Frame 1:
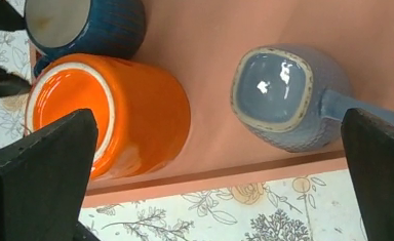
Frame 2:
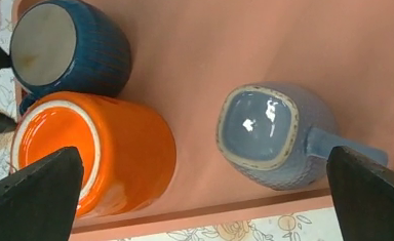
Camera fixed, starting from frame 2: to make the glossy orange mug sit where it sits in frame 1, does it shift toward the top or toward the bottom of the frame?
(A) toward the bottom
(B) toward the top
B
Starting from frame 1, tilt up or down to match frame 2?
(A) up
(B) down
A
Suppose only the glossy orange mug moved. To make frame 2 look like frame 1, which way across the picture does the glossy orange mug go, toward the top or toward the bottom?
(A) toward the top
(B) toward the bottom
A
